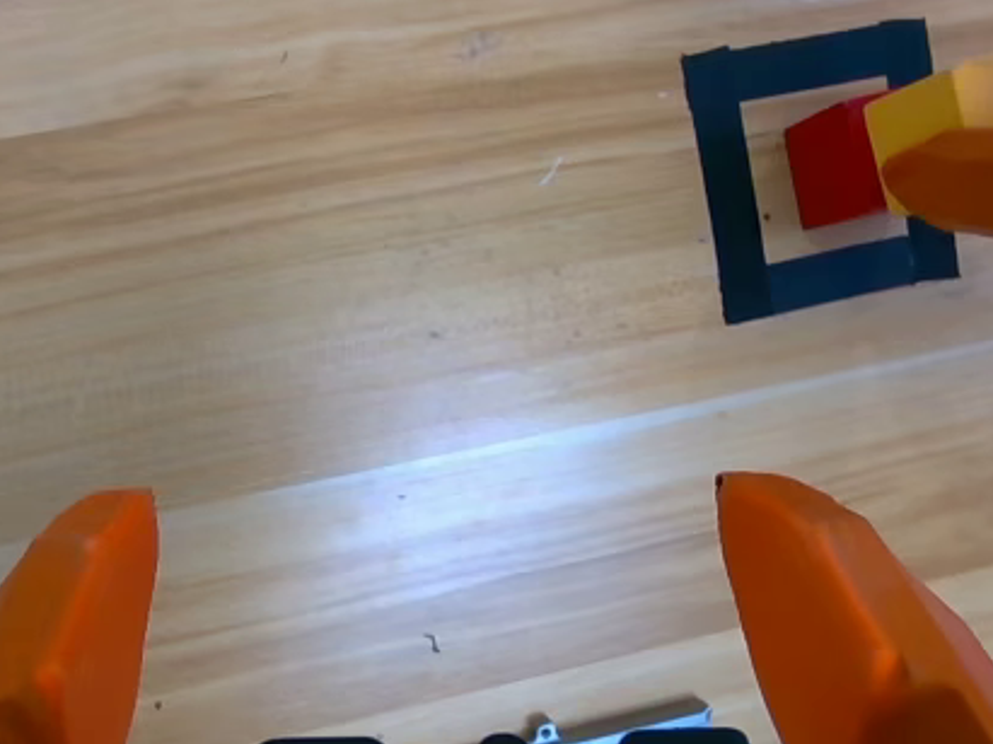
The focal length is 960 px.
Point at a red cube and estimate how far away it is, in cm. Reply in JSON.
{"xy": [832, 160], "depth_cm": 34.1}
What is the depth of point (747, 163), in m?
0.363
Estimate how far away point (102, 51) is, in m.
0.330
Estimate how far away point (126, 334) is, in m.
0.338
